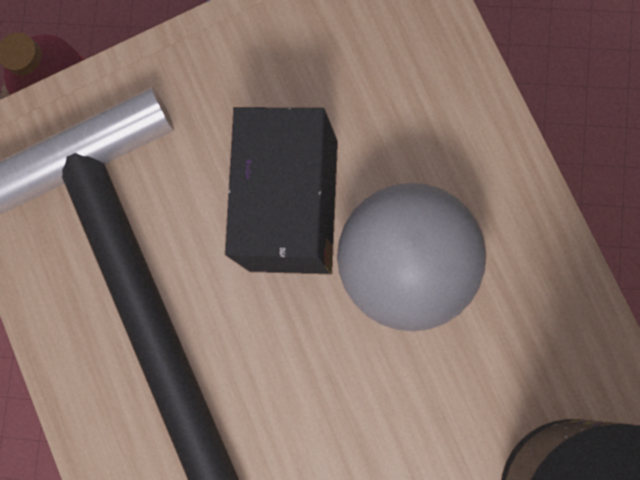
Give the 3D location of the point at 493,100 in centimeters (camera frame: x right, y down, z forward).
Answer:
(9.5, -7.6, 56.0)

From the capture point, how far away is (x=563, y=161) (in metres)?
0.883

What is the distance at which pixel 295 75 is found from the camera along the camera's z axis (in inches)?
22.69

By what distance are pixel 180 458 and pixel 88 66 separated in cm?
23.1

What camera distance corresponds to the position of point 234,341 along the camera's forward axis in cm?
55.6

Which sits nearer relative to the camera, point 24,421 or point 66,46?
point 66,46

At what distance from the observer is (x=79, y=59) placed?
833 millimetres

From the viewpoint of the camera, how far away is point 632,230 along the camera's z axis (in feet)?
2.843

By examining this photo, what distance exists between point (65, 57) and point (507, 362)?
462mm

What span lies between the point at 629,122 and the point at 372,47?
38.9cm

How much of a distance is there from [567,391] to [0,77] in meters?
0.648

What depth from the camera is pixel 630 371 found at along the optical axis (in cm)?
52.9

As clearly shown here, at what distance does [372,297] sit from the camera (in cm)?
49.0

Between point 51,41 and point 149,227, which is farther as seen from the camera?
point 51,41

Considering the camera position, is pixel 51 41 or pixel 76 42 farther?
pixel 76 42

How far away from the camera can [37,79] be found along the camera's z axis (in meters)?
0.801

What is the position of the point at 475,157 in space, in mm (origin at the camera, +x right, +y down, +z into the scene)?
(85, -45, 556)
